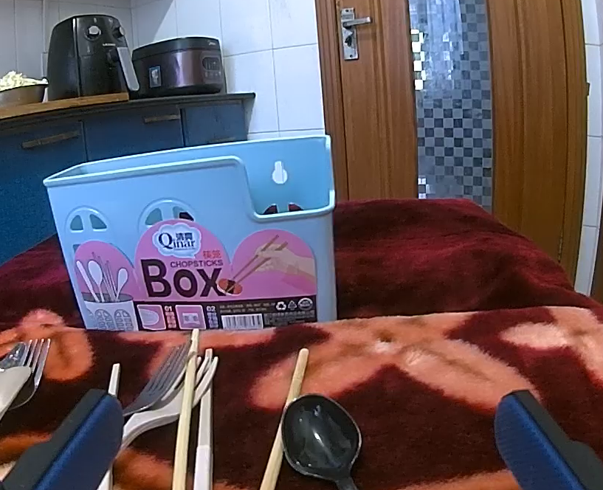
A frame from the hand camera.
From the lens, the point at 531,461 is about 83 mm away.
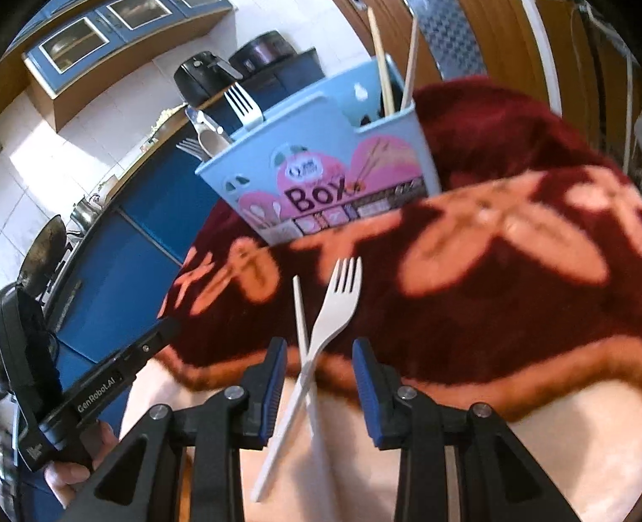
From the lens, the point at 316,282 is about 193 mm away.
